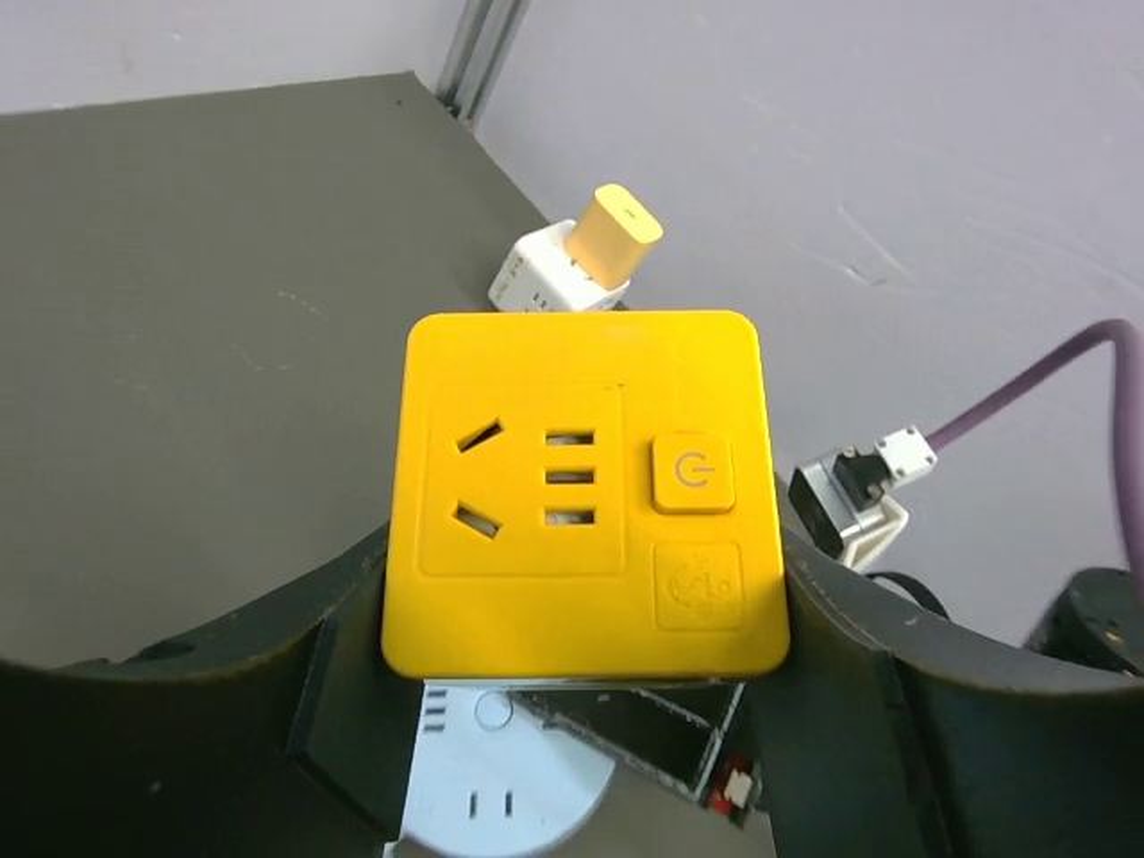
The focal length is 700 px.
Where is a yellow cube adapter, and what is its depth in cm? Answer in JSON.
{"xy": [585, 522], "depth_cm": 10.4}
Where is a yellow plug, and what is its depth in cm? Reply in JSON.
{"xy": [617, 231], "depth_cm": 38.9}
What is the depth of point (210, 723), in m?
0.060
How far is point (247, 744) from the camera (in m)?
0.066
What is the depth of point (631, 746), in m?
0.244
